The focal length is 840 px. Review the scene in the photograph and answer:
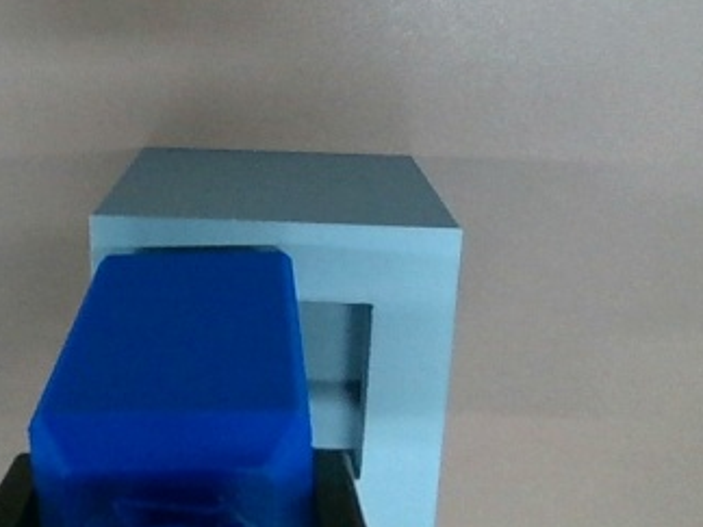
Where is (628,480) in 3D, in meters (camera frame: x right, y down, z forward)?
(0.099, 0.078, 0.328)

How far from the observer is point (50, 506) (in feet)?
0.435

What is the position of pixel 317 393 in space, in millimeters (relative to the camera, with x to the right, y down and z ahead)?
(-10, 35, 230)

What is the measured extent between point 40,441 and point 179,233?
0.254 feet

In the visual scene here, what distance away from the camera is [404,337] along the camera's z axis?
0.213 metres

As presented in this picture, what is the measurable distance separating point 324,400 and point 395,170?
76 mm

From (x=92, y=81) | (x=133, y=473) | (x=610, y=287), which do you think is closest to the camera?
(x=133, y=473)

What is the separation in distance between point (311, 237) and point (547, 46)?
0.393 feet

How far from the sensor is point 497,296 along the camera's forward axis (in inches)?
11.82

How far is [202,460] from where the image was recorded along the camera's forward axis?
0.133m

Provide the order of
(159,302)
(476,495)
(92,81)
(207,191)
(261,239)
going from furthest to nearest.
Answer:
(476,495) > (92,81) > (207,191) > (261,239) > (159,302)

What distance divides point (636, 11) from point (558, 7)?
2.5 cm

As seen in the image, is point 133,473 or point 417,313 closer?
point 133,473

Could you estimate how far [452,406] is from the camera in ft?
1.026

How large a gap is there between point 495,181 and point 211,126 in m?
0.097

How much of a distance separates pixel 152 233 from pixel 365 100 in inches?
4.05

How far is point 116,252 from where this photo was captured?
20.0 centimetres

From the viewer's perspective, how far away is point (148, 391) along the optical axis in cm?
14.0

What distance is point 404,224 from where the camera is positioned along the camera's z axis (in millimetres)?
206

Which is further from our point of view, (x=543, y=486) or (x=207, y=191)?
(x=543, y=486)

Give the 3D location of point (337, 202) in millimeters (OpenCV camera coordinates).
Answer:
(-4, -16, 222)

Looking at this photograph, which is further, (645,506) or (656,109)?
(645,506)

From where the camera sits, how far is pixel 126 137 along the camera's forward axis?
272 millimetres
